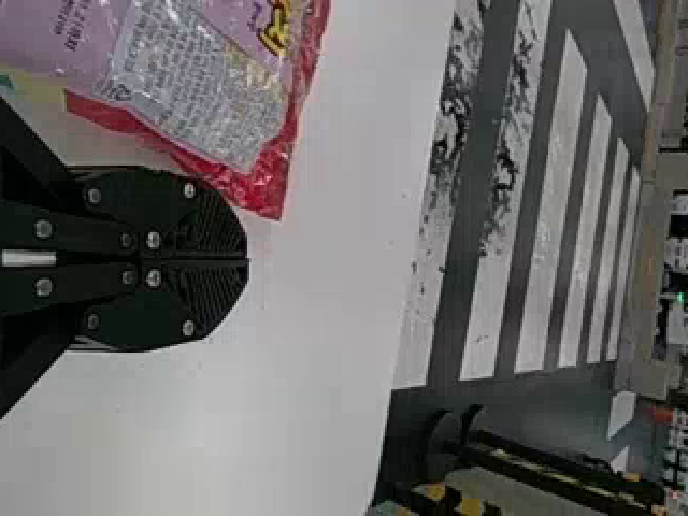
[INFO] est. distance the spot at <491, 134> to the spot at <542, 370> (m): 1.8
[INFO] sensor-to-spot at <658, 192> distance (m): 5.9
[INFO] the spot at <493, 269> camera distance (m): 2.4
